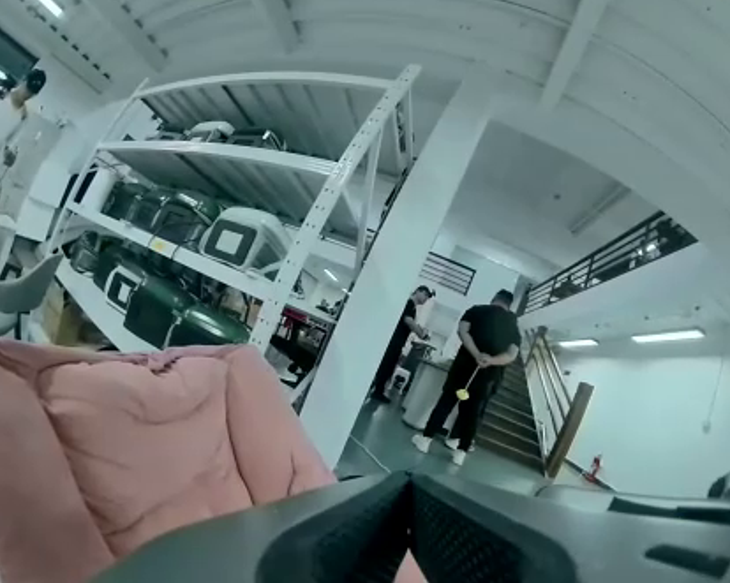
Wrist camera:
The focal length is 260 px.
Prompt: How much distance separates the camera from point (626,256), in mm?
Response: Around 3046 mm.

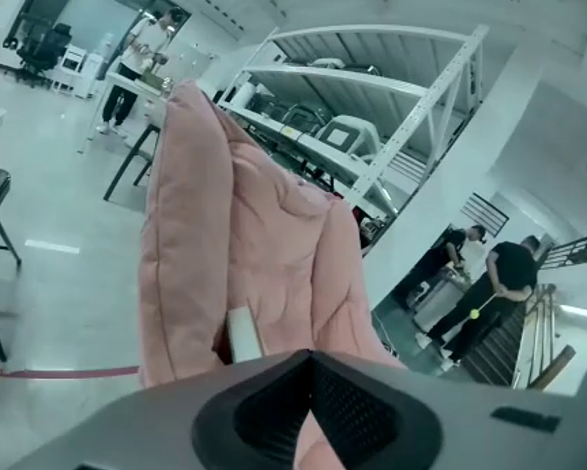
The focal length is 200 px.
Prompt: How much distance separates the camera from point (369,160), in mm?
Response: Around 863 mm.

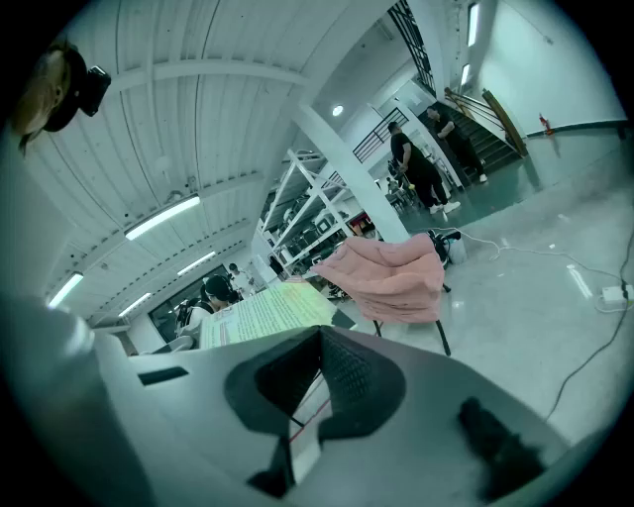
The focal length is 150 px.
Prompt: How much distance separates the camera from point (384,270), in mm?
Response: Around 1188 mm.

